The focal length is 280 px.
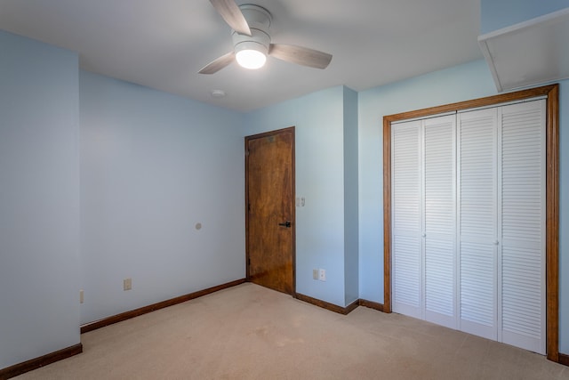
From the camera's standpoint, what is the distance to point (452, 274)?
256 centimetres

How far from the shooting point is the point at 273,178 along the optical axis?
3.65 m

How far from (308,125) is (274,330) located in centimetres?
218

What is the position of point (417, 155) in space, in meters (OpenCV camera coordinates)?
(1.32, -0.34, 2.76)

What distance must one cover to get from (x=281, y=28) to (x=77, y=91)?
5.65 feet

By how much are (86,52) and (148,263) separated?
80.6 inches

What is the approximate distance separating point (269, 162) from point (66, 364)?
2.73 m

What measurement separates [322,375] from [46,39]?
10.3ft

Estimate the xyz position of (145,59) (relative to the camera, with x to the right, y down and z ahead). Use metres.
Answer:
(-1.17, -1.09, 2.33)

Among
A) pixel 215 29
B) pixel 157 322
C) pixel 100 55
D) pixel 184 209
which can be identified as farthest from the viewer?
pixel 184 209

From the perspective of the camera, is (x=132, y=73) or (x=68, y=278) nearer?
(x=68, y=278)

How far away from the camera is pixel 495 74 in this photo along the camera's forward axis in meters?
1.93

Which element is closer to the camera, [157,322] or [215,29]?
[215,29]

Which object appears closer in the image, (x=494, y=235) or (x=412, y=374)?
(x=412, y=374)

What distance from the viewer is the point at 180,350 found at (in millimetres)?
2254

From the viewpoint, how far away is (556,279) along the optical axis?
206cm

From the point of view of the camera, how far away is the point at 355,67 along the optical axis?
249 centimetres

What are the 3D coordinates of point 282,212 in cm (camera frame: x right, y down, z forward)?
(-3, 28, 354)

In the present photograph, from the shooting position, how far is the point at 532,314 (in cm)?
218

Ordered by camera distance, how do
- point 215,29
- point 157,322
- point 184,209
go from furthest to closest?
point 184,209
point 157,322
point 215,29

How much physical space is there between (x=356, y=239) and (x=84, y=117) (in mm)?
2992

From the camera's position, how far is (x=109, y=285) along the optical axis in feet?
8.86

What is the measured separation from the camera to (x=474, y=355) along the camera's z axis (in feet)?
7.03
